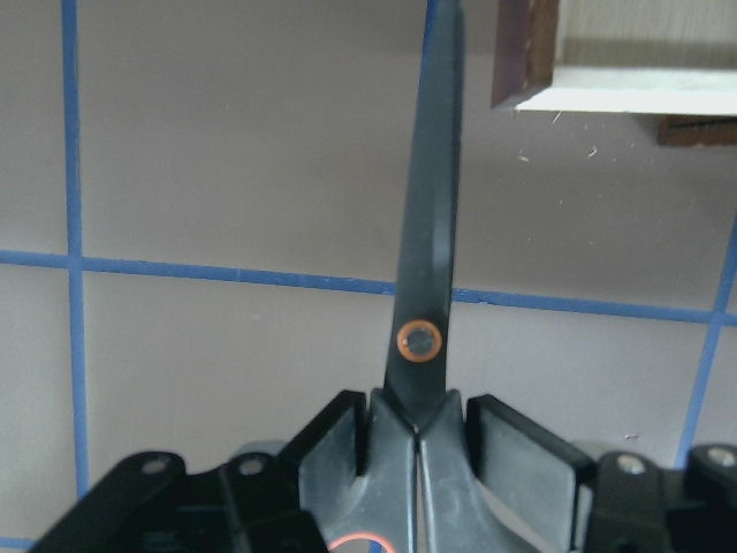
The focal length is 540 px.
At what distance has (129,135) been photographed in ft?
1.196

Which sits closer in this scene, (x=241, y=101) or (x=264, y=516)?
(x=264, y=516)

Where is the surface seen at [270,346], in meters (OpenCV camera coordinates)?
(-0.080, 0.053, 0.400)

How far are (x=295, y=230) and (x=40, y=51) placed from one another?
0.202 m

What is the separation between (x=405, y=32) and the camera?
35.4 cm

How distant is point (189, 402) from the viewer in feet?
1.341

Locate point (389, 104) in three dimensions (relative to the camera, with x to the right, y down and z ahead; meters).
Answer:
(0.008, -0.115, 0.363)

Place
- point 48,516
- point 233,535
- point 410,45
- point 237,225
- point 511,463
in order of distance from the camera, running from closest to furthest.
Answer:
point 233,535, point 511,463, point 410,45, point 237,225, point 48,516

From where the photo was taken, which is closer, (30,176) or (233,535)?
(233,535)

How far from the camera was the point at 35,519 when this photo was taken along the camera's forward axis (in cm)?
42.9

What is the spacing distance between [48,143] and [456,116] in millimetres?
337

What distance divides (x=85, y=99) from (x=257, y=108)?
0.375ft

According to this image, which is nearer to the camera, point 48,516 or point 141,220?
point 141,220

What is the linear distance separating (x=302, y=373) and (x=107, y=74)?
0.246 m

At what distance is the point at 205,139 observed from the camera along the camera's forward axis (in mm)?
366

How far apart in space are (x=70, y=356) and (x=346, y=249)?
22.1 centimetres

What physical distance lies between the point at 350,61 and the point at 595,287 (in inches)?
9.31

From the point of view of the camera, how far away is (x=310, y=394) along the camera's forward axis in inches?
16.11

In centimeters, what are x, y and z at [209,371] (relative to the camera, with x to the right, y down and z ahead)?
(-12.6, 7.3, 40.4)

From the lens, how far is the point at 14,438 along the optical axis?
0.413m

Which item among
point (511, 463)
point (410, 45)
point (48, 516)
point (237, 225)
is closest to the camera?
point (511, 463)

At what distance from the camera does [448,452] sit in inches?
5.28

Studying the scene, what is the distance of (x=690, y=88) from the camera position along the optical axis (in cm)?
22.8
